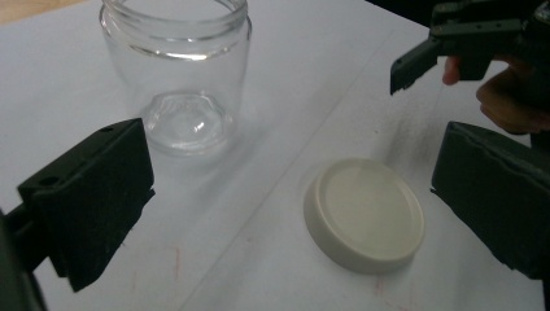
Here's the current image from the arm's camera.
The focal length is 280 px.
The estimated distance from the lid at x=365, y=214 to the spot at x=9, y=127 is 260 mm.
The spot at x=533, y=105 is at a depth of 198 mm.
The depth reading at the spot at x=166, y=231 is 177 mm.
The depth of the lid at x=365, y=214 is 193 mm.
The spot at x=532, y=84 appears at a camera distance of 192 mm.
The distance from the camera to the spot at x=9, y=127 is 201 mm.
